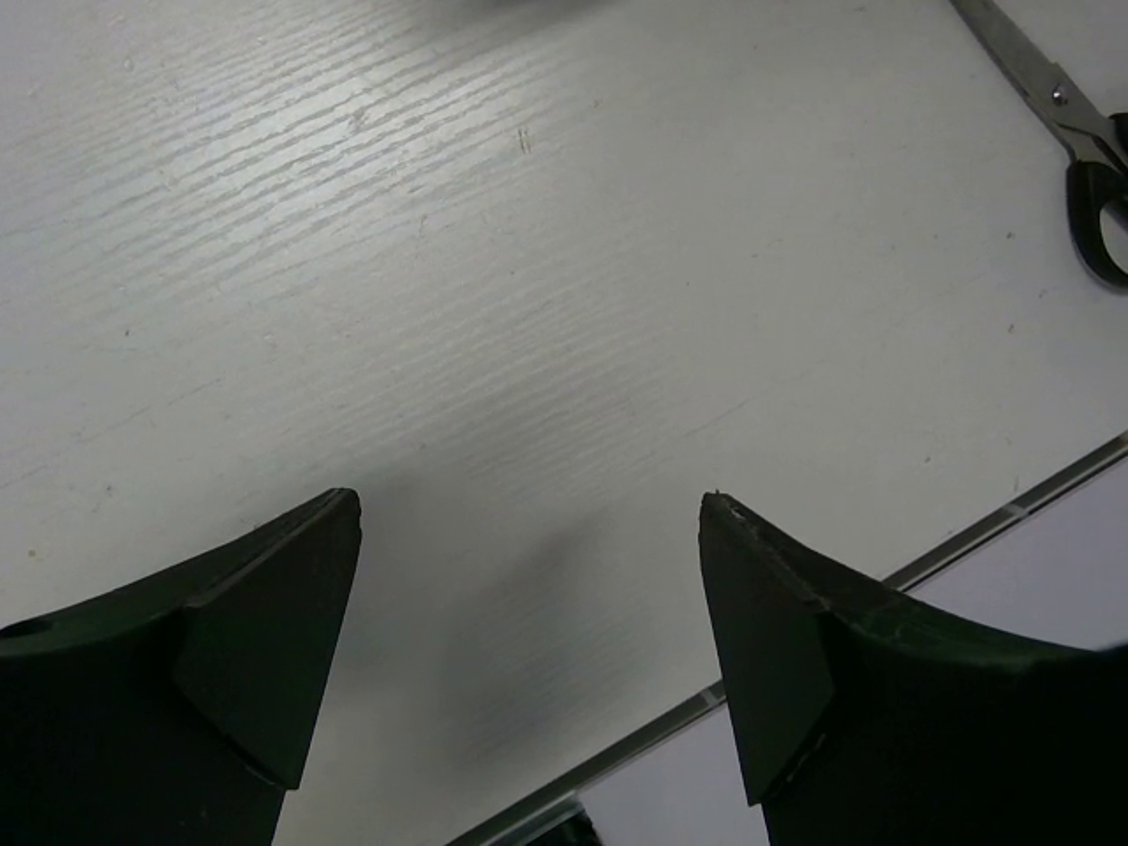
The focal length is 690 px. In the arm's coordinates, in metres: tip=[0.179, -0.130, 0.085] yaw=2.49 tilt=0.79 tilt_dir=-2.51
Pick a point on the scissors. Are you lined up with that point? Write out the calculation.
Scissors: at (1095, 140)
Spot straight below the gripper: (471, 450)
Gap right in the image ≈ 0.235 m
Gap up in the image ≈ 0.110 m
Image right, in the arm's axes = (cos(yaw), sin(yaw)) = (cos(2.49), sin(2.49)) = (-0.795, 0.606)
Image up, in the arm's axes = (-sin(yaw), cos(yaw)) = (-0.606, -0.795)
Move = gap right · image right + gap up · image up = 0.235 · (-0.795, 0.606) + 0.110 · (-0.606, -0.795) = (-0.253, 0.055) m
Goal = tip + move = (0.179, -0.130) + (-0.253, 0.055) = (-0.074, -0.075) m
Distance to move = √((-0.253)² + 0.055²) = 0.259 m
Lined up (within 0.02 m)? 0.259 ≥ 0.02, so no
